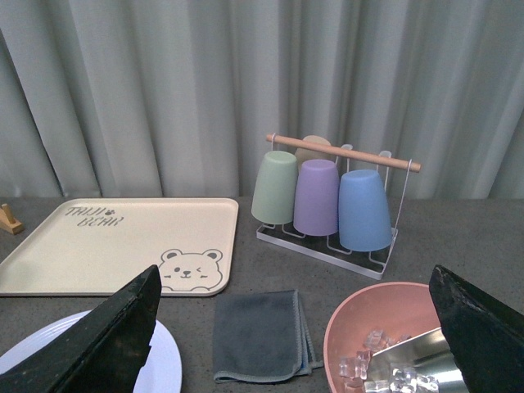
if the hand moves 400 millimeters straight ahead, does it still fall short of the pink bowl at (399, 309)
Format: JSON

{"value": false}

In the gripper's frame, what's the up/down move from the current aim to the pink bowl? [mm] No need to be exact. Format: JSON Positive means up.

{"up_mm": -229}

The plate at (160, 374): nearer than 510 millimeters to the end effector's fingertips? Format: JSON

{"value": true}

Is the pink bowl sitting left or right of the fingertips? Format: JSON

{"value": "right"}

